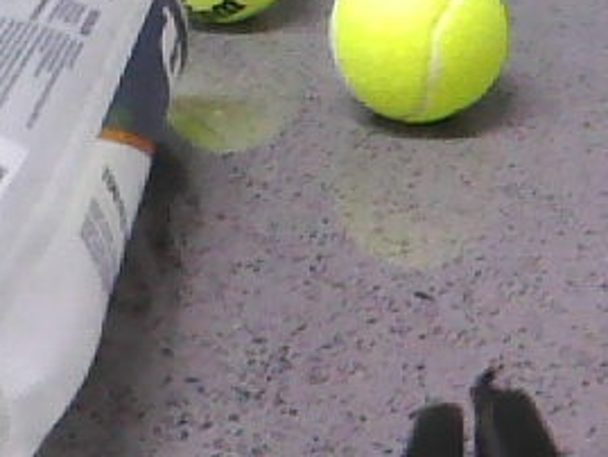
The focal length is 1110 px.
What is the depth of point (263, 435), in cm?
27.6
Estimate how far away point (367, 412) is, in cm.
28.4
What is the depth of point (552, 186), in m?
0.40
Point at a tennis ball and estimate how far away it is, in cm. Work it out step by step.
Location: (421, 16)
Edge pixels: (331, 33), (507, 33)
Span in the image = 507 - 331 = 176 px
Real span ≈ 6.6 cm
Distance = focal length * real span / span in the image = 1110 * 6.6 / 176 = 41.6 cm
